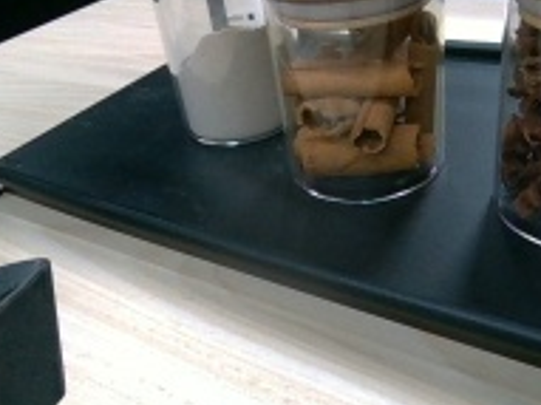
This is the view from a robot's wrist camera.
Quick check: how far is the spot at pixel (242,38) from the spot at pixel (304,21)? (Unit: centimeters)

Close to 7.5 cm.

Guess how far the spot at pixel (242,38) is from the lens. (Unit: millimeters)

289 mm, roughly.

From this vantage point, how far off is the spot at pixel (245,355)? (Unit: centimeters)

About 20.8 cm from the camera.

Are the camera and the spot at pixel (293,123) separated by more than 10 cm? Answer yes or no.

yes

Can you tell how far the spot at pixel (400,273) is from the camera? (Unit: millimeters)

The spot at pixel (400,273) sits about 218 mm away.

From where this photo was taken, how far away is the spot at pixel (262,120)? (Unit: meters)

Maybe 0.311 m.

